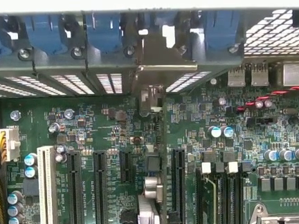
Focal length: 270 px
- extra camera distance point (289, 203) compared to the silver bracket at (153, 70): 0.11 m
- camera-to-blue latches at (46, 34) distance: 0.09 m
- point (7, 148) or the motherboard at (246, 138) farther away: the motherboard at (246, 138)
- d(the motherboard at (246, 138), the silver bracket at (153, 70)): 0.14 m
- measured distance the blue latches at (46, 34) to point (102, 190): 0.15 m
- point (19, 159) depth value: 0.21 m
